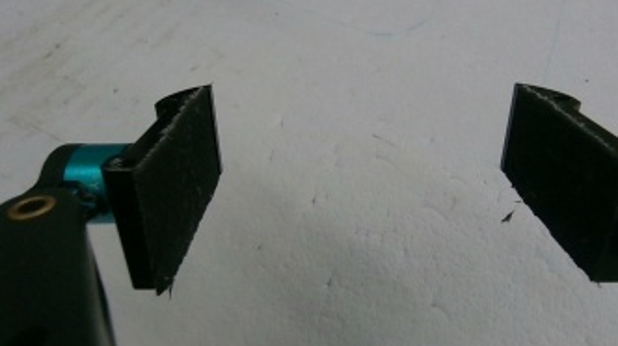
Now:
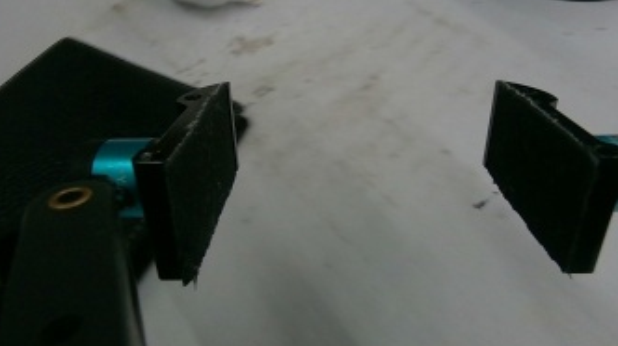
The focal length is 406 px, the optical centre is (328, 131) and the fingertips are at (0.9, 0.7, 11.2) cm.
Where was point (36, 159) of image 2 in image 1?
out of view
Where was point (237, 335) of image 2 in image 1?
out of view
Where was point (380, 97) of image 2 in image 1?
[60, 60]
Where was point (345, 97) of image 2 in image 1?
[25, 67]
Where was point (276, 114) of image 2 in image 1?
out of view
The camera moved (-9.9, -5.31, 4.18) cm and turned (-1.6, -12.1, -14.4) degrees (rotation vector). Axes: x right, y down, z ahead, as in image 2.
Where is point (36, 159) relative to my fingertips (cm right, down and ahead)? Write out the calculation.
In image 1: out of view, so can't triangulate
Estimated depth ≈ 15.3 cm
Right of the camera = (x − centre x) × depth ÷ focal length = (36 − 328) × 15.3 ÷ 406 = -11.0 cm
Down from the camera = (y − centre y) × depth ÷ focal length = (159 − 131) × 15.3 ÷ 406 = 1.1 cm
Offset = (right, down, depth) − fingertips = (-11.0, 1.1, 15.3) − (0.9, 0.7, 11.2) = (-11.9, 0.4, 4.1) cm
Between the fingers? no
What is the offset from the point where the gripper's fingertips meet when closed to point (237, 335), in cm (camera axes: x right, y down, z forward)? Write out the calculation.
In image 1: out of view, so can't triangulate
Estimated depth ≈ 12.5 cm
Right of the camera = (x − centre x) × depth ÷ focal length = (237 − 328) × 12.5 ÷ 406 = -2.8 cm
Down from the camera = (y − centre y) × depth ÷ focal length = (335 − 131) × 12.5 ÷ 406 = 6.3 cm
Offset = (right, down, depth) − fingertips = (-2.8, 6.3, 12.5) − (0.9, 0.7, 11.2) = (-3.7, 5.6, 1.3) cm
Between the fingers? no
